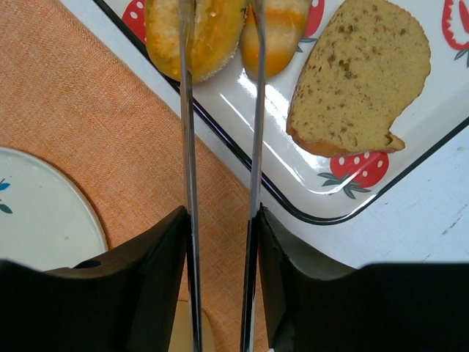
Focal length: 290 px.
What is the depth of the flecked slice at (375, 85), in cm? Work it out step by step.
Physical size ≈ 8.5 cm
Endpoints: (306, 62), (414, 99)
Size in pixels = √((414 − 306)² + (99 − 62)²) = 114 px
Depth = focal length × physical size ÷ size in pixels = 290 × 8.5 ÷ 114 = 21.6 cm
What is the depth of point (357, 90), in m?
0.21
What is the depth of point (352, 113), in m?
0.22
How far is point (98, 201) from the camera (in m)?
0.26
